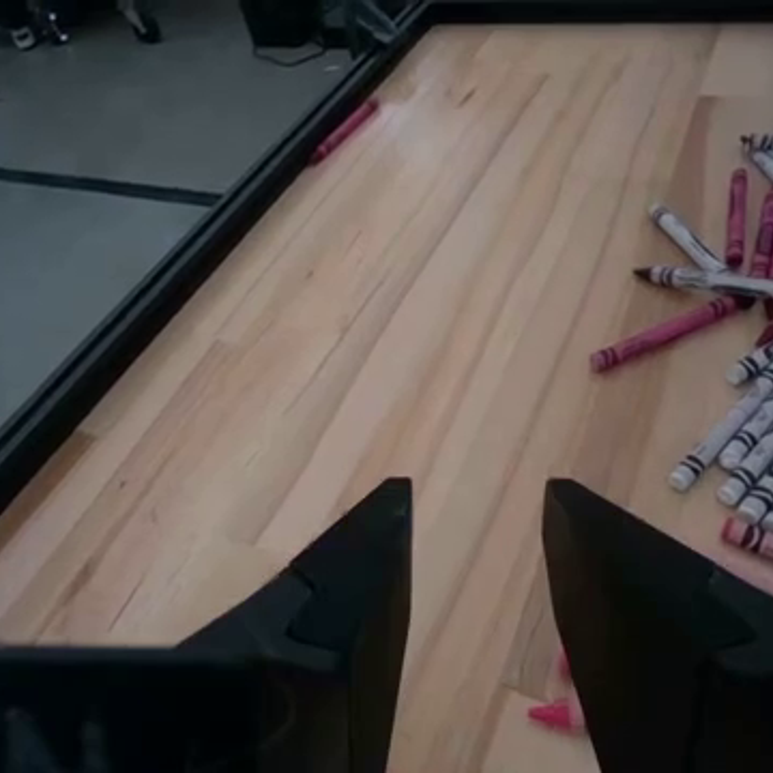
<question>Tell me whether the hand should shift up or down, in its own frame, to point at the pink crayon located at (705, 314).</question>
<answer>down</answer>
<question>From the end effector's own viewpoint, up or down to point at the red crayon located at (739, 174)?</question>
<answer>up</answer>
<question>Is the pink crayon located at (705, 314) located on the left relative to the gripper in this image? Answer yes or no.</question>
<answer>no</answer>
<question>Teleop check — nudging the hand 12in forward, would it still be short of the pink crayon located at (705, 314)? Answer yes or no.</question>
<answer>no</answer>
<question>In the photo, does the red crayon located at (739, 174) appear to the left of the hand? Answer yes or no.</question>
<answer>no</answer>
